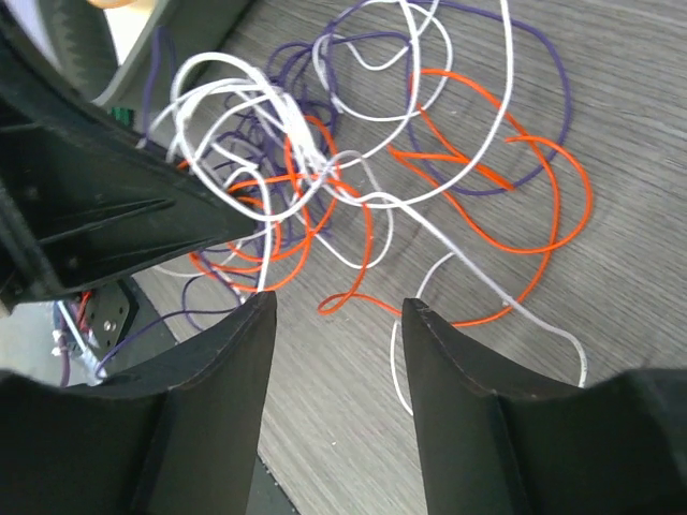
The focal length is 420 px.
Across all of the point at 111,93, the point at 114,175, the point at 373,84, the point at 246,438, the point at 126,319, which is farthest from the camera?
the point at 126,319

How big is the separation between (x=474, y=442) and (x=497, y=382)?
0.01 m

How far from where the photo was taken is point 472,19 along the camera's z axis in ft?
0.67

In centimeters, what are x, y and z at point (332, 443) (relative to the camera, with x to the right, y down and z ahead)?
(-0.8, 11.1, 25.0)

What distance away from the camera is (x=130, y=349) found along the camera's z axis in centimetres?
38.1

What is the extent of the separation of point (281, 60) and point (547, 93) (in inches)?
6.83

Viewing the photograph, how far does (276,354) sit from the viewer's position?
0.28m

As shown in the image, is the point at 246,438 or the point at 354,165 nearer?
the point at 246,438

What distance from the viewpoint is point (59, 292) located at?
0.16 m

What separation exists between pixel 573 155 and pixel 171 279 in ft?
1.00

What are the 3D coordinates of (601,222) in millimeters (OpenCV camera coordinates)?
(105, -14, 171)

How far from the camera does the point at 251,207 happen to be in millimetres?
185

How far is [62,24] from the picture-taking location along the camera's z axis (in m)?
0.36

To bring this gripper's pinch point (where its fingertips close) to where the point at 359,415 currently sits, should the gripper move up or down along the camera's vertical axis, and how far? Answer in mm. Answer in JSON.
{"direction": "down", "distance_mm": 72}

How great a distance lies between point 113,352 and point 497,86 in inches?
15.27

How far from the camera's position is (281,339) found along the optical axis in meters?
0.27

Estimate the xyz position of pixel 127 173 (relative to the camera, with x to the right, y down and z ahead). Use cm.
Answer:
(-8.2, -3.1, 15.7)

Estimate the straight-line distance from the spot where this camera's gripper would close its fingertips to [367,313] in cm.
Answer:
8.9

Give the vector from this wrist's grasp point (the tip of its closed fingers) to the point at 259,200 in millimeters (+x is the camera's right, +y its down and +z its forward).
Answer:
(-35, -43, 36)

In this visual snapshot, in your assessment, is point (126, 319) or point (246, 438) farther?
point (126, 319)

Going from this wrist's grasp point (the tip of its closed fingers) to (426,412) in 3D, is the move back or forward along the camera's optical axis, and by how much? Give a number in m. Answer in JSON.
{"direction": "back", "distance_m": 0.047}

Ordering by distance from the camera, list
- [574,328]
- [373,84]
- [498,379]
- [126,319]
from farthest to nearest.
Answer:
[126,319] > [373,84] > [574,328] > [498,379]

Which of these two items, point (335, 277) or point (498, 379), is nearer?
point (498, 379)

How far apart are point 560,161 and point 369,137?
0.332ft

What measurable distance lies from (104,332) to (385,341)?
0.30 m

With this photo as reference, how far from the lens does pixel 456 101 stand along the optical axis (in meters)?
0.21

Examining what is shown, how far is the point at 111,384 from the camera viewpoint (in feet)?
0.23
